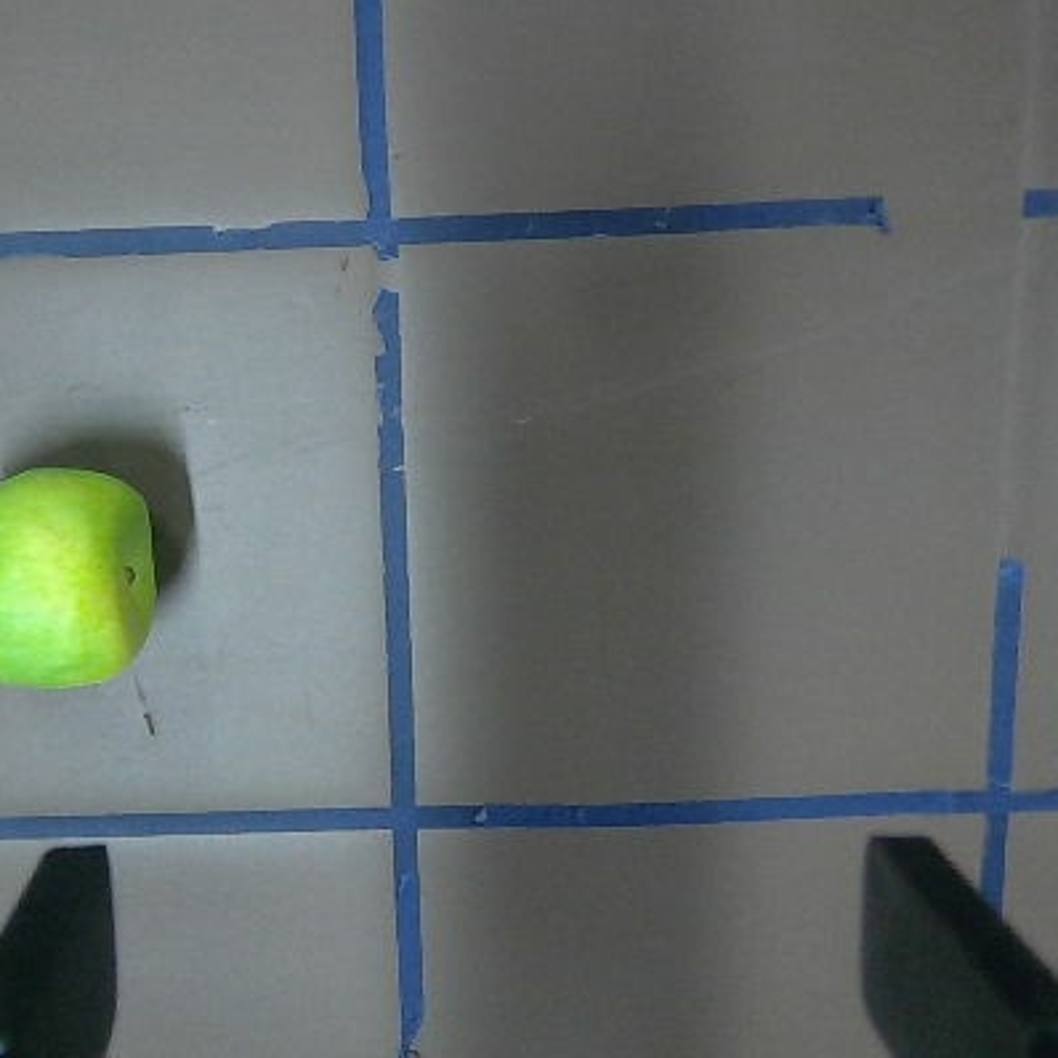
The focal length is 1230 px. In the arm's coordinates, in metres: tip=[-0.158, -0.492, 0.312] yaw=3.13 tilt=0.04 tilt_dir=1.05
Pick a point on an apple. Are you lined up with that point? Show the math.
Apple: pixel (43, 564)
Going straight down, the gripper lands at: (438, 452)
Offset right in the image: about -0.134 m
Offset up in the image: about -0.024 m
Image right, in the arm's axes = (cos(yaw), sin(yaw)) = (cos(3.13), sin(3.13)) = (-1.000, 0.012)
Image up, in the arm's axes = (-sin(yaw), cos(yaw)) = (-0.012, -1.000)
Move = offset right * image right + offset up * image up = -0.134 * (-1.000, 0.012) + (-0.024) * (-0.012, -1.000) = (0.134, 0.022) m
Target = tip + move = (-0.158, -0.492) + (0.134, 0.022) = (-0.024, -0.470) m
Distance to move = sqrt(0.134^2 + 0.022^2) = 0.136 m
Lined up (within 0.02 m)? 0.136 >= 0.02, so no
